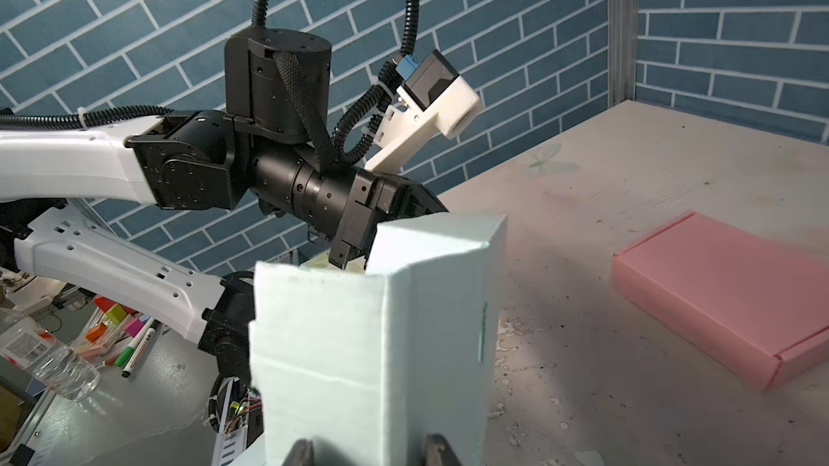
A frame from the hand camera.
### How far would the fingers have to move in a straight line to touch the pink box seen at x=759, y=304? (in m)
I'd put it at 0.396 metres.

